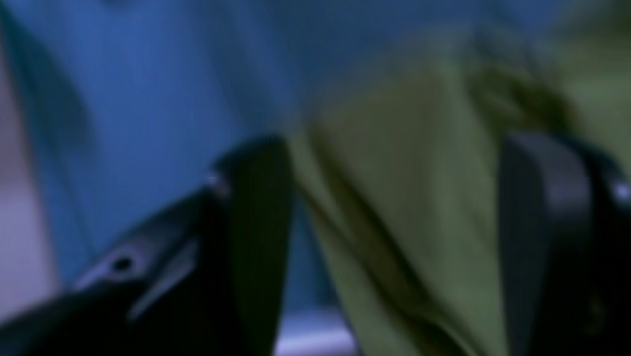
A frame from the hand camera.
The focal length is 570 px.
**Question:** Which has the larger distance to the camera, the surface at 601,109 or the surface at 194,152?
**Answer:** It would be the surface at 194,152.

**Question:** which one closer to camera, the surface at 596,135 or the surface at 55,218?
**Answer:** The surface at 596,135 sits closer.

**Question:** From the camera, how far is the surface at 259,75 (mm)? Roughly is fine.
**Answer:** The depth is 328 millimeters.

**Question:** From where this photo was taken, how far away is the surface at 308,59 (mm)? Roughly is fine.
**Answer:** Roughly 315 millimeters from the viewpoint.

**Question:** Measure how far the surface at 194,152 and the surface at 55,218 are from each other. Give it in mm. Roughly is fine.
**Answer:** I'd say 103 millimeters.

**Question:** If you measured straight from the surface at 308,59 to the surface at 601,109 with a ruler, what would you get (mm)? Roughly is fine.
**Answer:** 154 millimeters

**Question:** How far away does the surface at 357,11 sit from the point where this was shot (mm)? Roughly is fine.
**Answer:** The depth is 306 millimeters.

